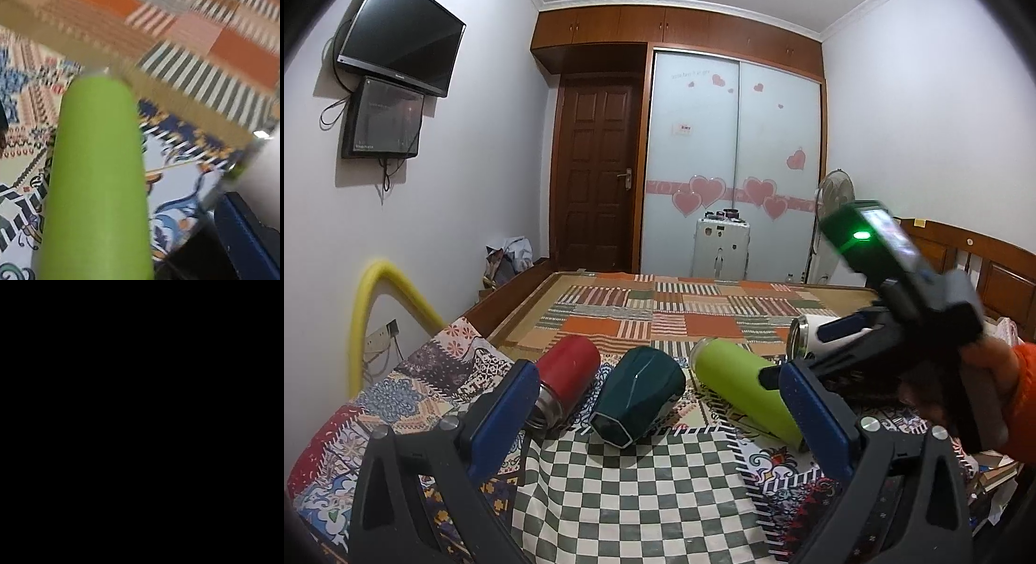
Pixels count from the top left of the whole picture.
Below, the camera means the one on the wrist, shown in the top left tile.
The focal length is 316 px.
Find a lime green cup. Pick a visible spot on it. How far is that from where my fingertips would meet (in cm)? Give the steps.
Where the fingertips would meet: at (98, 200), depth: about 12.9 cm
Lime green cup: at (95, 203), depth: about 15.9 cm
Ahead = object depth - fingertip depth = 15.9 - 12.9 = 3.0 cm
Right of the fingertips: about -0.1 cm
Down from the fingertips: about 1.0 cm
Distance = sqrt(ahead^2 + right^2 + down^2) = sqrt(3.0^2 + (-0.1)^2 + 1.0^2) = 3.2 cm
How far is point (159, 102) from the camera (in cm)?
55.2
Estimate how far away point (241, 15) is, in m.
0.830
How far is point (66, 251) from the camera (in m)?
0.142
